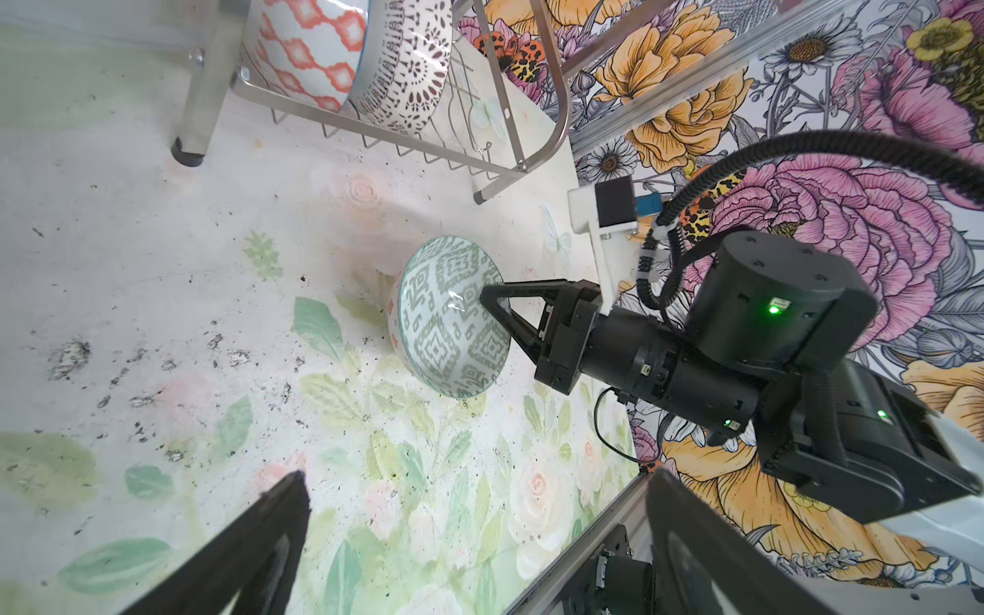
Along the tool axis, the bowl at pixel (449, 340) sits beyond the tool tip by 19.6 cm.
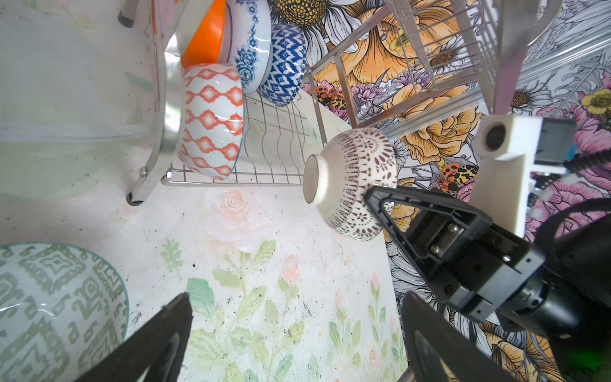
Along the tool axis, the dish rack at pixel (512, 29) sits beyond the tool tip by 6.1 cm.
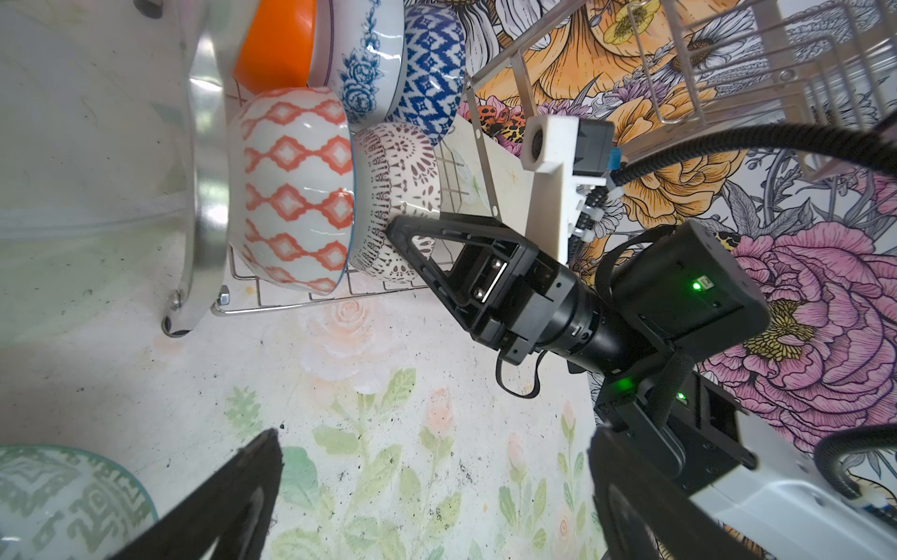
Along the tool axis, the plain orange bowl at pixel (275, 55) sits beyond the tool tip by 15.5 cm.
